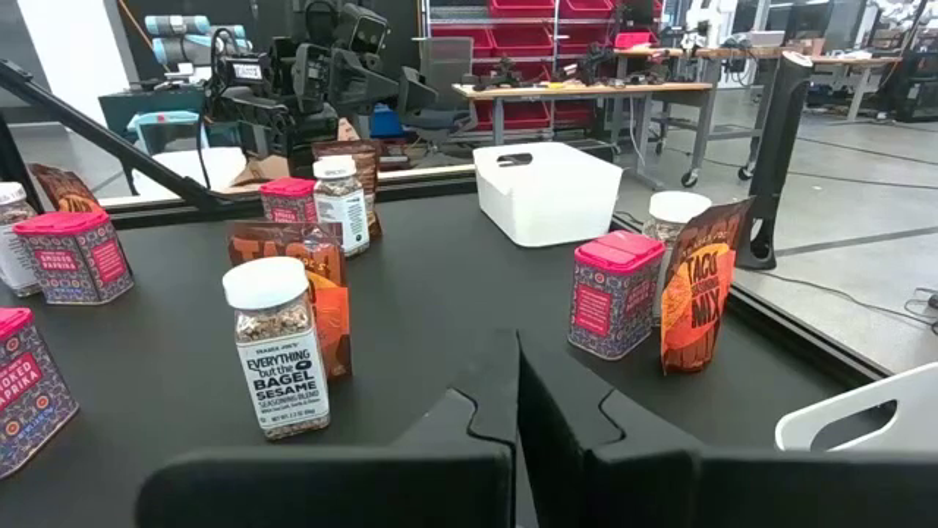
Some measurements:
Suppose the jar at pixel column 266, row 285 is centered in the frame; which way should the camera turn to center the taco seasoning sachet at pixel column 698, row 273 instead, left or right? Return JSON. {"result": "right"}
Turning the camera which way, left or right, would fail to move the taco seasoning sachet at pixel column 698, row 273 toward the centre of the frame? Return JSON. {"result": "left"}
Would pulling the jar to the right bring it closer to the centre of the photo? Return JSON. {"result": "yes"}
If you cut the picture in two and binned the half without the pink box at pixel column 617, row 266, which half, right or left, did you bin? Return JSON. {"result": "left"}
If the pink box at pixel column 617, row 266 were knocked straight sideways toward the closer of the photo's left and right edges, which edge would it head for, right or left? Return JSON. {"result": "right"}
